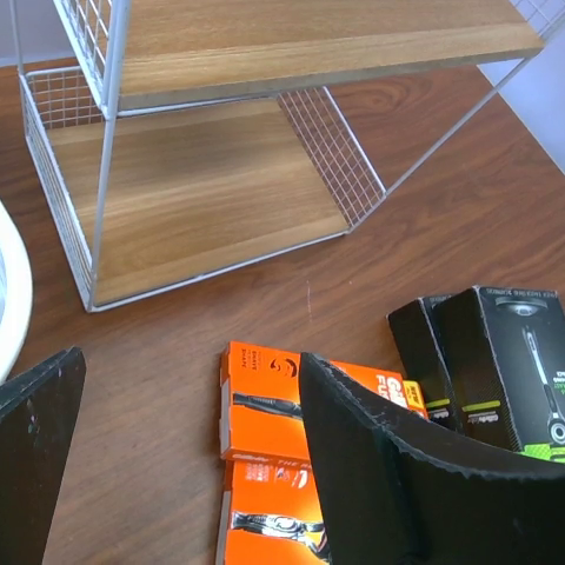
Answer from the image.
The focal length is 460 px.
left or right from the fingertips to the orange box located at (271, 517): right
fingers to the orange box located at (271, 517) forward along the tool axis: 2.2 centimetres
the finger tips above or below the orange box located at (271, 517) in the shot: above
